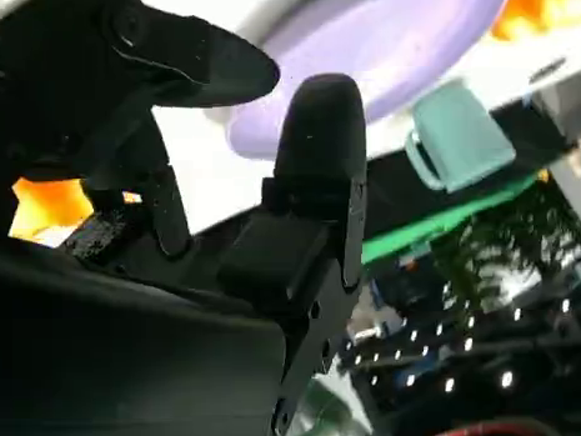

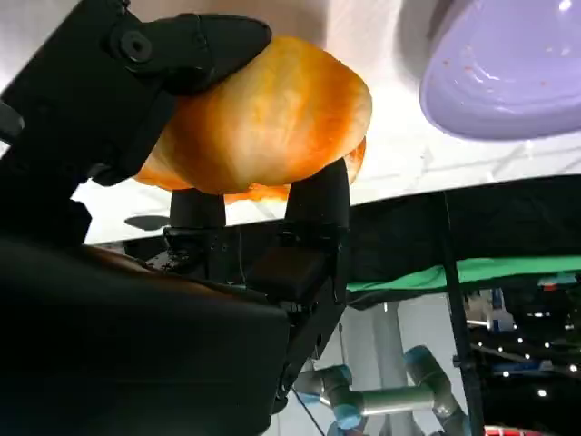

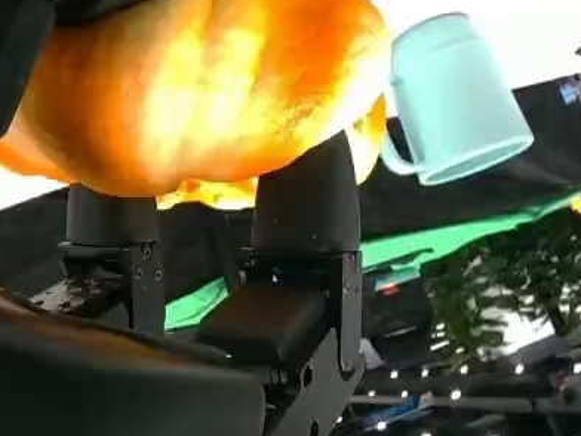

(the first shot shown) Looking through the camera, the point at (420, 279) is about 4.24 m away.
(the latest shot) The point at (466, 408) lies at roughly 4.43 m from the camera.
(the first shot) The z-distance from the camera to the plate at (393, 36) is 0.33 m.
